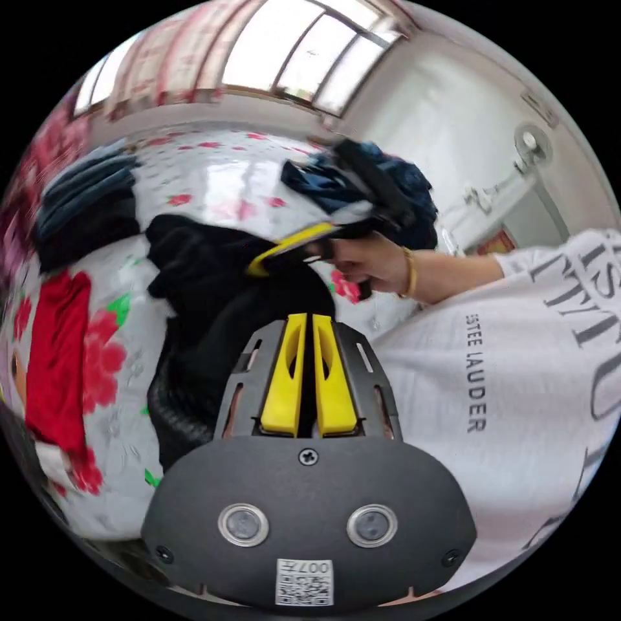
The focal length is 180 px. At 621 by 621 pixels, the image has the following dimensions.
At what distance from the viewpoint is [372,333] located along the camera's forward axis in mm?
407

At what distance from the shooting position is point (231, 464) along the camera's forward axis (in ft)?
0.136

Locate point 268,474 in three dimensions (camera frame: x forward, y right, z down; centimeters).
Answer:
(4.0, -1.3, 4.7)

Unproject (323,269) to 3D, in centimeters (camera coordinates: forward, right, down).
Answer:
(43.4, 2.4, -11.3)

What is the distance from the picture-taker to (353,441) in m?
0.050

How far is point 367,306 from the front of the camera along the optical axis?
0.442 m

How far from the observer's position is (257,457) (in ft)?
0.146

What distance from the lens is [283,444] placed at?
0.049 metres

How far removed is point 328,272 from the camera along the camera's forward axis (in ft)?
1.408

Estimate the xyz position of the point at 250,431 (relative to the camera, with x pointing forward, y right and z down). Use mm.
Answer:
(56, -24, 42)

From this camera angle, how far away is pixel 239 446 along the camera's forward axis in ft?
0.153

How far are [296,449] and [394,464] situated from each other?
0.104ft

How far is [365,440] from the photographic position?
0.164 feet
